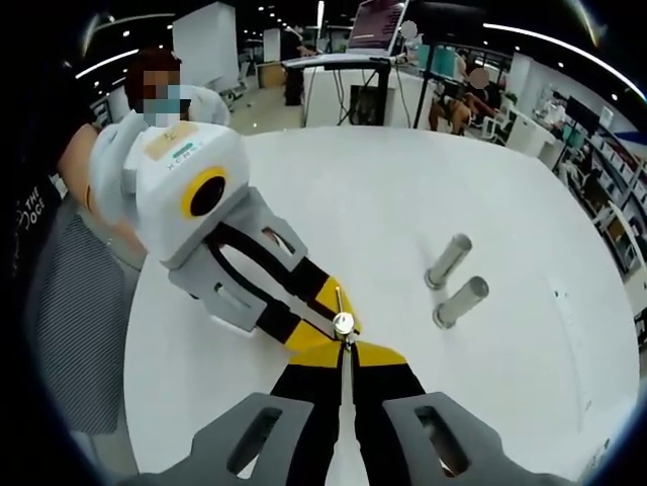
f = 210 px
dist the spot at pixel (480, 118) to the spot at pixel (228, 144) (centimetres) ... 238.6
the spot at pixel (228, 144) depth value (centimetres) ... 7.7
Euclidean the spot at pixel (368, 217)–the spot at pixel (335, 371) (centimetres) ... 20.7
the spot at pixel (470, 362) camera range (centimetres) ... 15.2
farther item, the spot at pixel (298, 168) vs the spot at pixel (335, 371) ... spot at pixel (298, 168)
